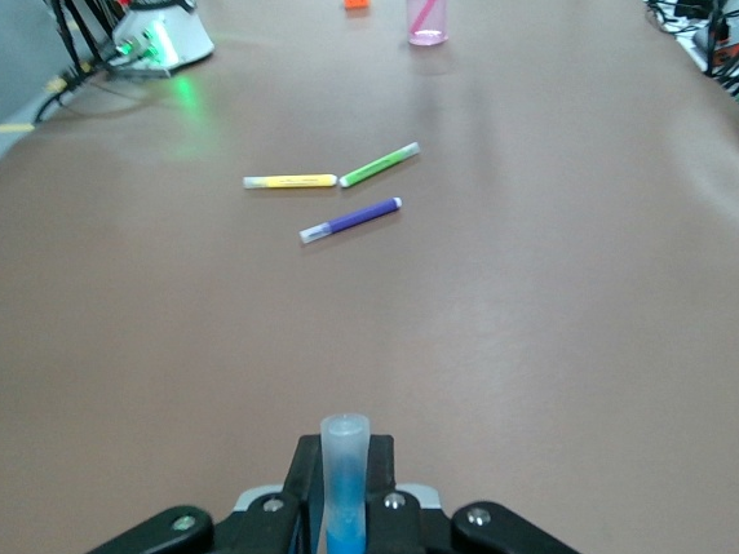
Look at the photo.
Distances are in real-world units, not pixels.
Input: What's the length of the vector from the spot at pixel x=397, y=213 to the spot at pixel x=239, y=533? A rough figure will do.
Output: 0.55 meters.
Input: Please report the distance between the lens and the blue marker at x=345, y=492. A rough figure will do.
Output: 0.15 meters.
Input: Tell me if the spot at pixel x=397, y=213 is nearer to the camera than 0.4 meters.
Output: No.
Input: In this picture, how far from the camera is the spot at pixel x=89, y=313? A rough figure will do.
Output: 0.57 meters.
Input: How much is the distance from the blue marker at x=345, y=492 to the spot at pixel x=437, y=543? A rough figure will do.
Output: 0.05 meters.
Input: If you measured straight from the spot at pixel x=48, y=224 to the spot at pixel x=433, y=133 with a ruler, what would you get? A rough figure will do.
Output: 0.58 meters.
